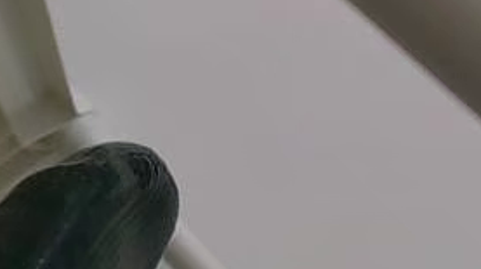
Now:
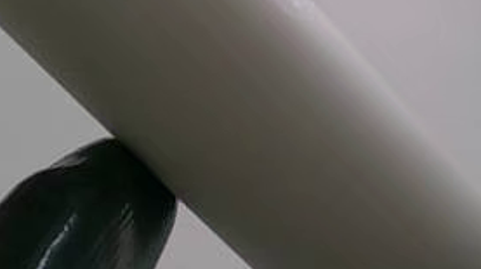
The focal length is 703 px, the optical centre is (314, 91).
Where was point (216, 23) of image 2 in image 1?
moved
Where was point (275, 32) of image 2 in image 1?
moved
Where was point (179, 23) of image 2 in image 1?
moved
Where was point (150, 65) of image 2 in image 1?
moved
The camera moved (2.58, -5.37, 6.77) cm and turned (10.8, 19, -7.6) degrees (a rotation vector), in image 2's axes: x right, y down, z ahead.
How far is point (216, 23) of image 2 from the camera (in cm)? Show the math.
In image 1: it moved, so can't triangulate
Estimated depth ≈ 7.5 cm
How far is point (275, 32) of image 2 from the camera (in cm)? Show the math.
In image 1: it moved, so can't triangulate
Estimated depth ≈ 7.8 cm
